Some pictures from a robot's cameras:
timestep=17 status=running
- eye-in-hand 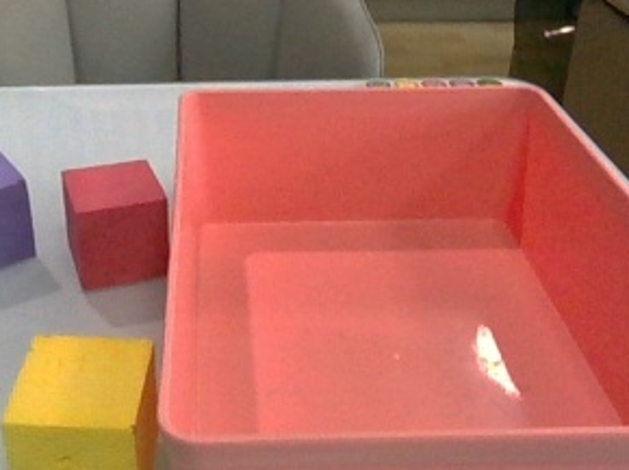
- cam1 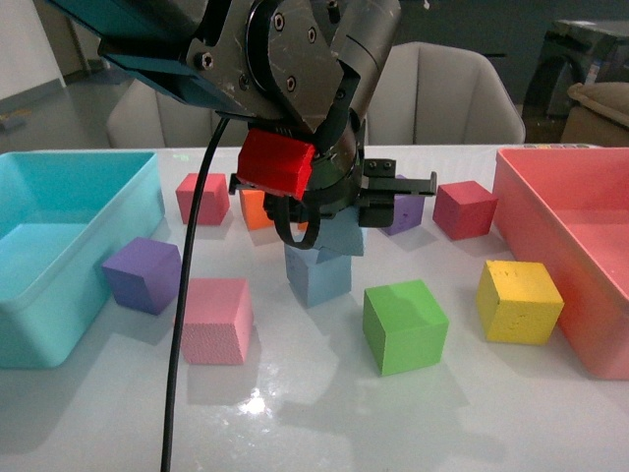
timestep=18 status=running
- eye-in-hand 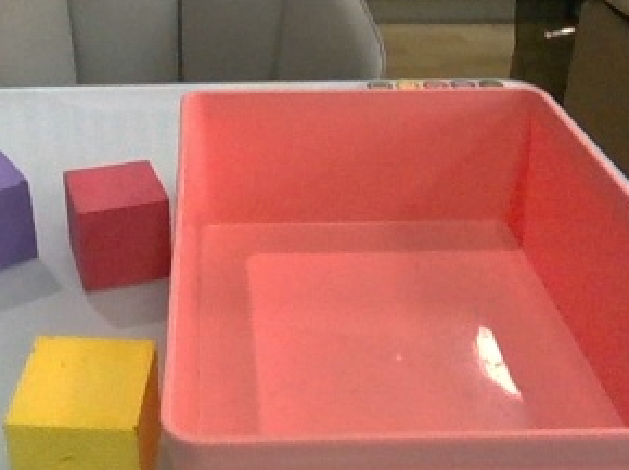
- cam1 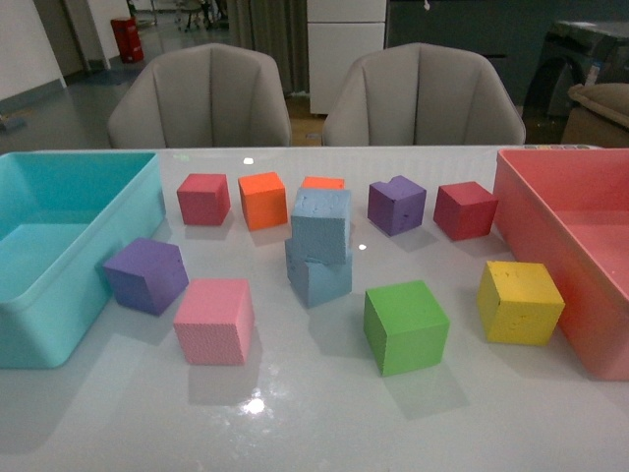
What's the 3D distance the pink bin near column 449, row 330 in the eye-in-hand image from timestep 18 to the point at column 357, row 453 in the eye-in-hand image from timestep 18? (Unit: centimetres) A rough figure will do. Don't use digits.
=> twenty-three centimetres
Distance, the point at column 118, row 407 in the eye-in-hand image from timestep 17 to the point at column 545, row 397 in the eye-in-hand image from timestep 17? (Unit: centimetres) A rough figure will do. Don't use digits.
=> twenty-four centimetres
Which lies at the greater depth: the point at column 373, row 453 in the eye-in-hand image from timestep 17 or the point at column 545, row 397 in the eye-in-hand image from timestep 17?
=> the point at column 545, row 397 in the eye-in-hand image from timestep 17
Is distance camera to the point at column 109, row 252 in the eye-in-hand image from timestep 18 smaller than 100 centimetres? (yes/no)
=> yes
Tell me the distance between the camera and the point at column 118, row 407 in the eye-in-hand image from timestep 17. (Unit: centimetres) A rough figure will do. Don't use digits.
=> thirty-seven centimetres
